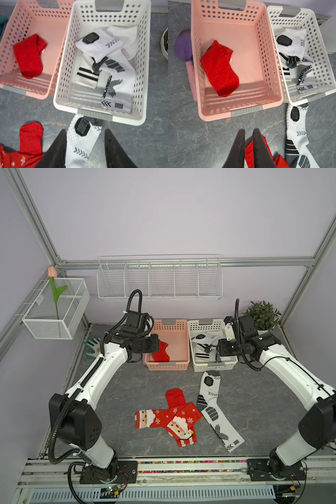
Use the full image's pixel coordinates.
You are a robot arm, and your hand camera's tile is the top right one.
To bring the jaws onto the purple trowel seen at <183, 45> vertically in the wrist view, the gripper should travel 42 mm up.
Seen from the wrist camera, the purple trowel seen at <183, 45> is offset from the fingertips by 176 mm left.
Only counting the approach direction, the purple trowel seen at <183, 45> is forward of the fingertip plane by 223 mm.
